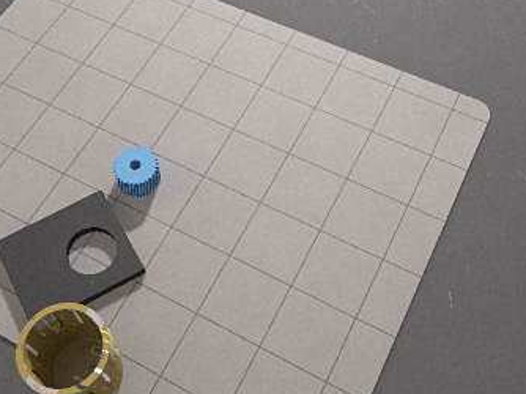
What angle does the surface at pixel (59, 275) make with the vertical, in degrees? 90°
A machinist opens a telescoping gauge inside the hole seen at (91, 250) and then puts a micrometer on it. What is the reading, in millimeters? 36 mm
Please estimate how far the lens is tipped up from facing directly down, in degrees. 28°
